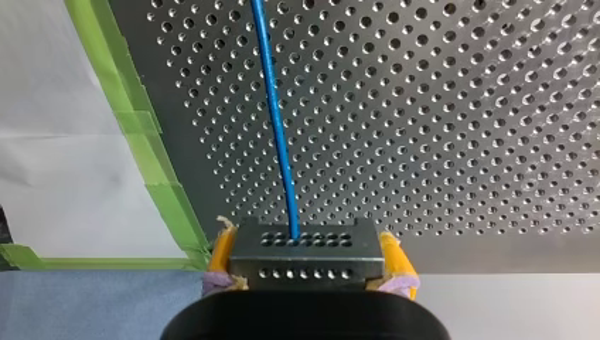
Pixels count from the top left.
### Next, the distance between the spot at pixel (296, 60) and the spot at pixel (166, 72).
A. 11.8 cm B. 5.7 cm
A

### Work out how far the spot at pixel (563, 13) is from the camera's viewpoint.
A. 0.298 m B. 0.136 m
A

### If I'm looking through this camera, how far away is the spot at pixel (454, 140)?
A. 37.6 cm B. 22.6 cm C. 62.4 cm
A

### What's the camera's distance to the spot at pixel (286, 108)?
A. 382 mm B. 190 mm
A

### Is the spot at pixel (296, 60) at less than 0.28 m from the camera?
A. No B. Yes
A

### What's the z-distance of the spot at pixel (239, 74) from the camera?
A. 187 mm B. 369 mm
B

